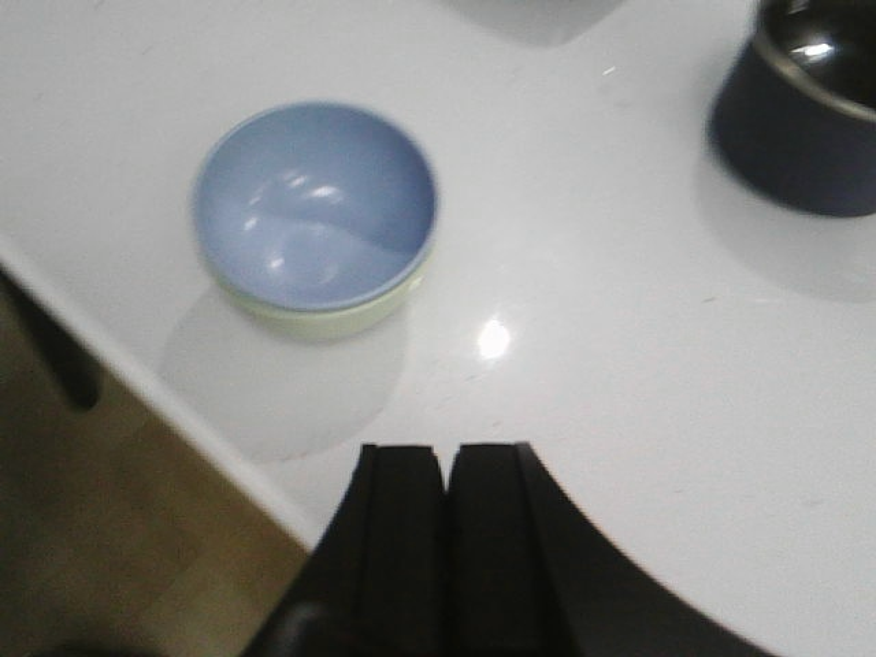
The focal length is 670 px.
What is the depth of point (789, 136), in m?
0.456
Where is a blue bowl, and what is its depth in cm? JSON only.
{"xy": [315, 195], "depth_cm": 42.8}
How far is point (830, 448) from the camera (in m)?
0.391
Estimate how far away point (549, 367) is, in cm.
40.7
